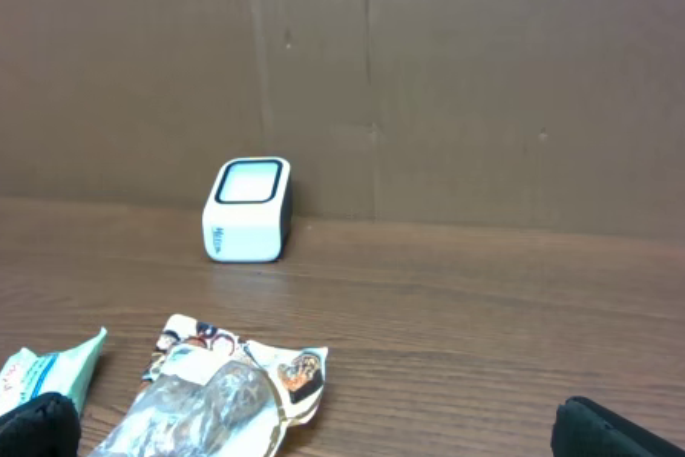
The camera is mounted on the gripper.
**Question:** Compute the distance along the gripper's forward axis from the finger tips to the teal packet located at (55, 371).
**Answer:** 8.6 in from the fingertips.

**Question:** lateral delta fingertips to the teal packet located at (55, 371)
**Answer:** From here, 7.7 in left.

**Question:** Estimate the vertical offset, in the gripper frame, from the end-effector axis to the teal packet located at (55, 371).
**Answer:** Move 6.8 in down.

